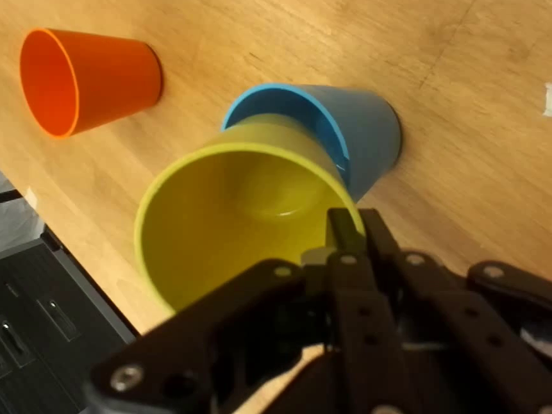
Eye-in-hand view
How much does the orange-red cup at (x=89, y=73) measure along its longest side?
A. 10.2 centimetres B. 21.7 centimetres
A.

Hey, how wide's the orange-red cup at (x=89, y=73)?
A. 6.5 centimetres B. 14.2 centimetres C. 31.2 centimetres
A.

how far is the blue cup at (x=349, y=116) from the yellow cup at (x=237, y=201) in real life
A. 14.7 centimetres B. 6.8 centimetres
B.

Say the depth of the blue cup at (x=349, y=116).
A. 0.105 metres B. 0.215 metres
B.

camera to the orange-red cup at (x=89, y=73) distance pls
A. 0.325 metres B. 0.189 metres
A.

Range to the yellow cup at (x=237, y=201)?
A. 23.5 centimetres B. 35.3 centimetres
A.

